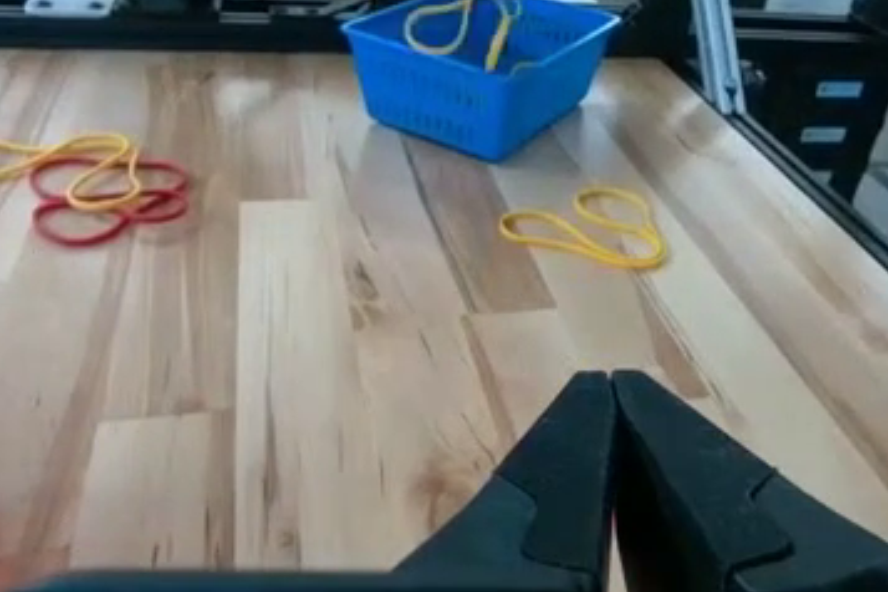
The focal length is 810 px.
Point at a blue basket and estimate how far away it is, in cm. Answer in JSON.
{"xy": [434, 98], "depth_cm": 44.4}
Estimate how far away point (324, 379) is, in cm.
29.9
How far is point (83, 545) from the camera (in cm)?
23.0
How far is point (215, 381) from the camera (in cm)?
29.1
